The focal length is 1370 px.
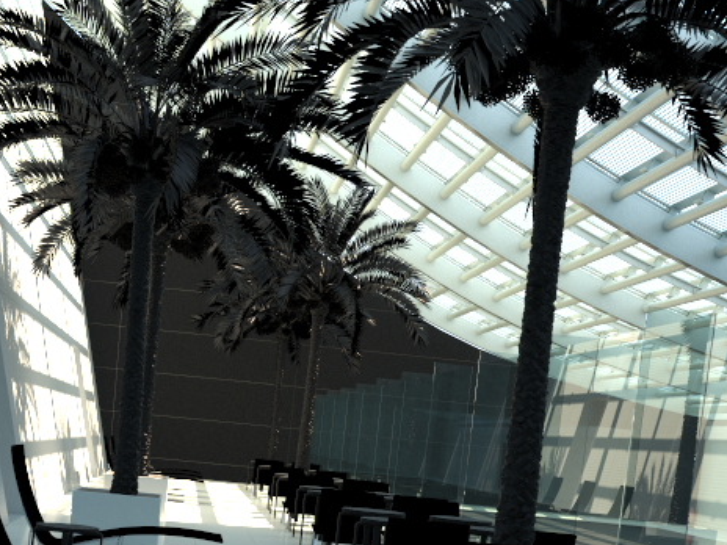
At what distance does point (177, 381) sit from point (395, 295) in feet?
40.7

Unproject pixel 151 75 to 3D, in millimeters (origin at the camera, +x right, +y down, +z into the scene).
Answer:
(-2334, -2083, 15787)

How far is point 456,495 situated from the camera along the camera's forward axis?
18.5m

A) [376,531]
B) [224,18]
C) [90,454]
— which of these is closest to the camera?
[224,18]

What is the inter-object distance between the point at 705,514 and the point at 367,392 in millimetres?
17416

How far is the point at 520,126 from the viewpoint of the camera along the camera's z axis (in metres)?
22.4

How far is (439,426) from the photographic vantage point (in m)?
18.6

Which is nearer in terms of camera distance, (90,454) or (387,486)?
(387,486)

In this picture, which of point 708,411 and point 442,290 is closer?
point 708,411

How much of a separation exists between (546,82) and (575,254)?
1826 cm

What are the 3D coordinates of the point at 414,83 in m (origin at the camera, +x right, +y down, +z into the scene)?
(0.76, -2.82, 22.77)

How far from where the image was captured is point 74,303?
36031 mm

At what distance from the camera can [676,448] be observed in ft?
33.4

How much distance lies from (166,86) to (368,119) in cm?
617

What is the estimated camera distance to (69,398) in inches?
1180

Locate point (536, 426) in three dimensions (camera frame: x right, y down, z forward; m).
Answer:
(1.32, 1.16, 10.56)

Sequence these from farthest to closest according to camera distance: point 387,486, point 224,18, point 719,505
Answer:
1. point 387,486
2. point 224,18
3. point 719,505

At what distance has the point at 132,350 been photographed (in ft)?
52.3

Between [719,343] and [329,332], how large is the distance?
27449 millimetres

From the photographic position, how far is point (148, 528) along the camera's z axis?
43.1 feet

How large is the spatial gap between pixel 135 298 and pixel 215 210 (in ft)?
9.56

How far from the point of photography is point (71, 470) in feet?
90.7
